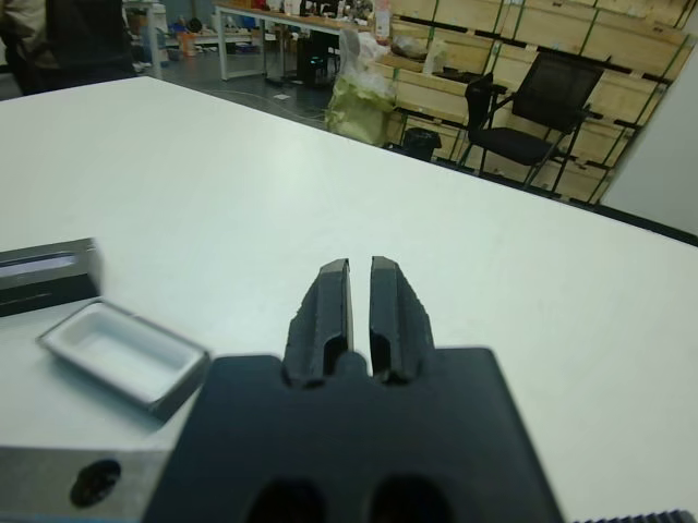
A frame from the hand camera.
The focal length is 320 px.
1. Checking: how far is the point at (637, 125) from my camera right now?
2.032 metres
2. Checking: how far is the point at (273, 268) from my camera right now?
0.332 metres
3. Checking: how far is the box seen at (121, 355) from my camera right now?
0.233 metres
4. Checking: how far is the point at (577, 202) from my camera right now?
2.383 metres
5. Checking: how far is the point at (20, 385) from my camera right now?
0.208 metres
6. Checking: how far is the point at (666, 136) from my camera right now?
1.899 metres
